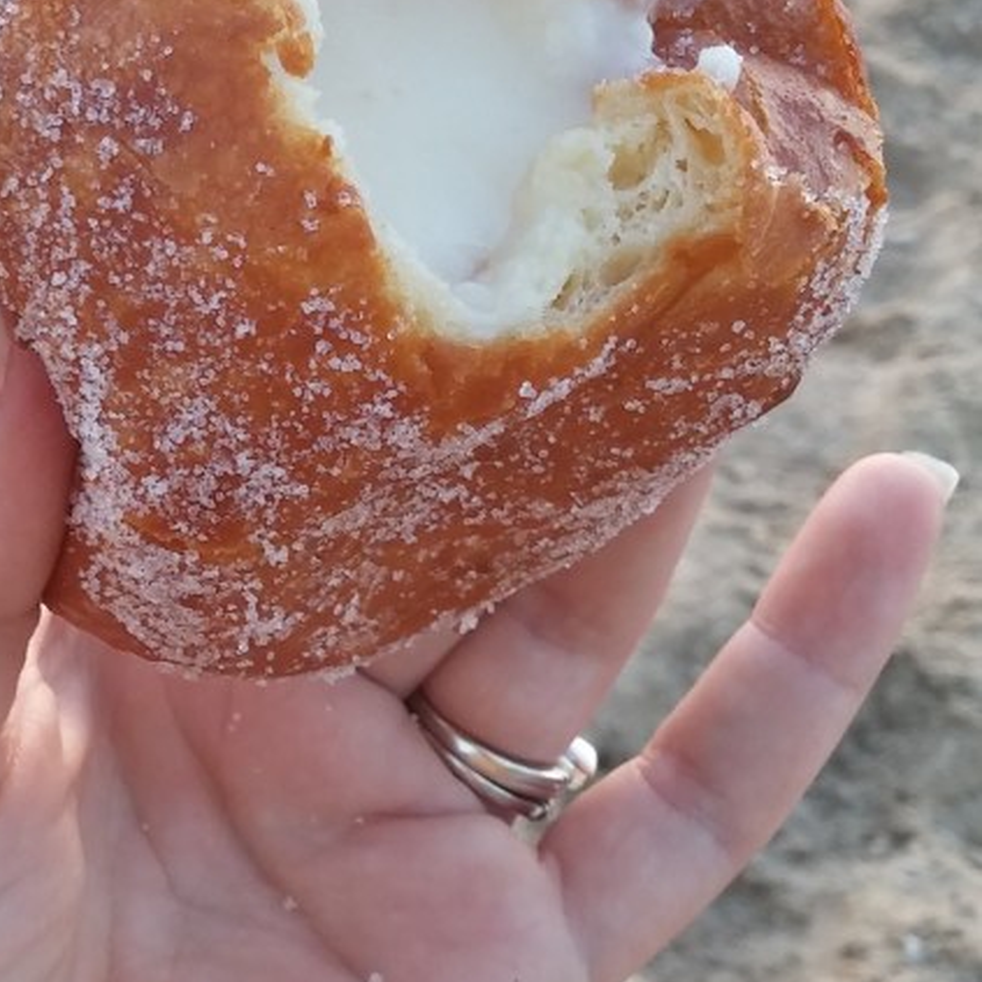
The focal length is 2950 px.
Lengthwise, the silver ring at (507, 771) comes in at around 2 cm.
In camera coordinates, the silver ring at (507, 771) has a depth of 31 cm.
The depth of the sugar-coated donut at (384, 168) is 24 cm.
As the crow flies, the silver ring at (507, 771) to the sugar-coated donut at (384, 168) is 9 cm.
